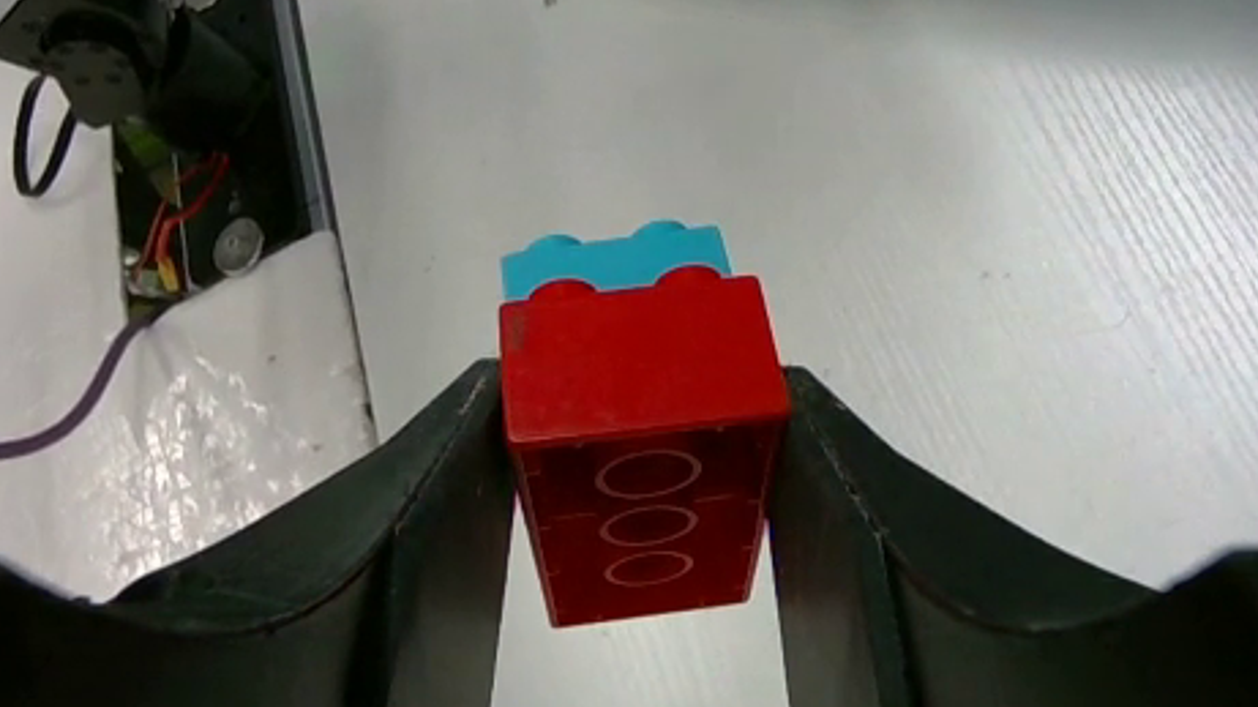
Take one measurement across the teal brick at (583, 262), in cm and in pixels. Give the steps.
Actual size ~ 3.1 cm
Endpoints: (500, 274), (724, 244)
Size in the image = sqrt((724 - 500)**2 + (274 - 244)**2) = 226 px
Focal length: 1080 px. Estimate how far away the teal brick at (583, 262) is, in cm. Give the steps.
Distance = focal length * actual size / size in the image = 1080 * 3.1 / 226 = 14.8 cm
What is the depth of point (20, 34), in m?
0.45
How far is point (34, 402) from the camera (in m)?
0.56
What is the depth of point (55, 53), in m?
0.45
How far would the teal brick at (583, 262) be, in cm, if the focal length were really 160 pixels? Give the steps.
Distance = focal length * actual size / size in the image = 160 * 3.1 / 226 = 2.2 cm
